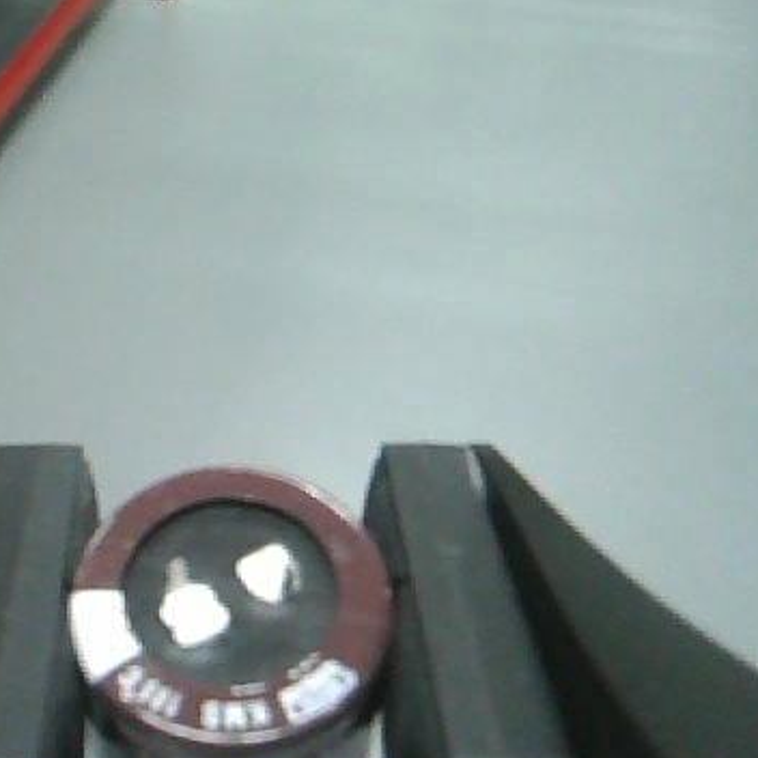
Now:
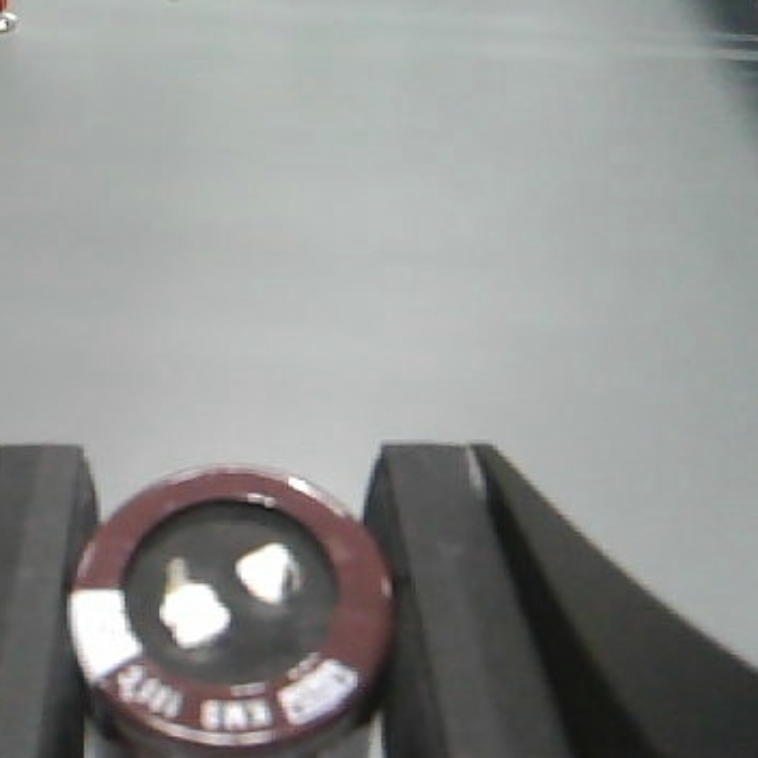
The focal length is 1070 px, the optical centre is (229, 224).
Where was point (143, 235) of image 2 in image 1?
[292, 187]
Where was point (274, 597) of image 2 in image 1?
moved
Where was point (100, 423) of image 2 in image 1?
[247, 344]
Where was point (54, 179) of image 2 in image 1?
[212, 132]
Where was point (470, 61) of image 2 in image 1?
[617, 52]
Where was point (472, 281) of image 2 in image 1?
[605, 251]
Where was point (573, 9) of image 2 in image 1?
[725, 10]
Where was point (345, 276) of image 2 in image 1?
[482, 238]
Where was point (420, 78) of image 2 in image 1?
[566, 64]
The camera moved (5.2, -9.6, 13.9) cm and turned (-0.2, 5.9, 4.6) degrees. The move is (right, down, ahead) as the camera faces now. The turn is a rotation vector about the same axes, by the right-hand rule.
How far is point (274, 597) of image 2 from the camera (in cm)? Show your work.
Same point in image 1: it moved, so can't triangulate
Depth by eye: about 11.0 cm
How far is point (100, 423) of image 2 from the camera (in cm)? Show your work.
Same point in image 1: (247, 344)
Lens distortion: small
Without the rotation = (247, 344) rotated by (0.2, -5.9, -4.6) degrees = (146, 343)
Parallax in y = 343 - 423 = -80 px
Pixels from centre = 343 - 224 = 119 px
Depth = (focal length * move down - pixels from centre * move ahead) / parallax = (1070 * (-9.6) - 119 * 13.9) / (-80) = (-10272 - 1654.1) / (-80) = -11926.1 / (-80) = 149.1 cm
